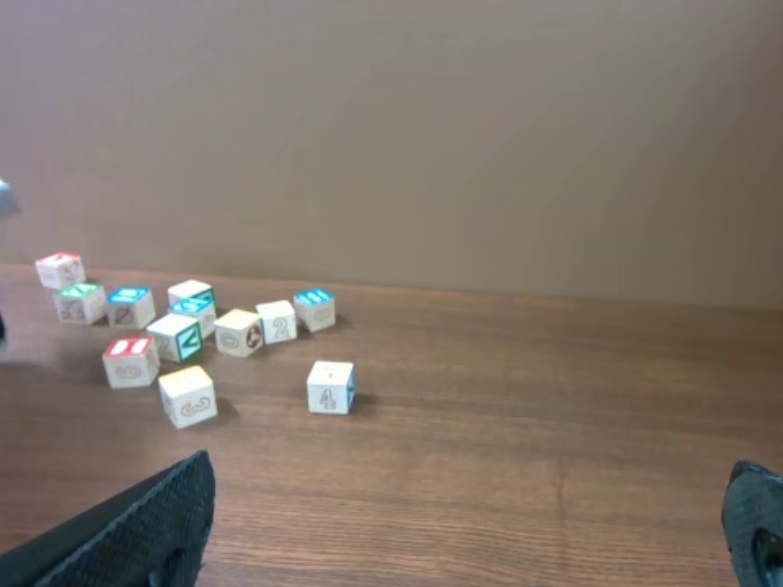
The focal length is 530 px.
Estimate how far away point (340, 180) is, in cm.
59.0
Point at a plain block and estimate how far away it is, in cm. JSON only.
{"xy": [132, 357], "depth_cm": 41.5}
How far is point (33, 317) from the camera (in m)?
0.513
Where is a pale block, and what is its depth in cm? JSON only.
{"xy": [186, 385], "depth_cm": 38.3}
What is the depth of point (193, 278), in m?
0.627
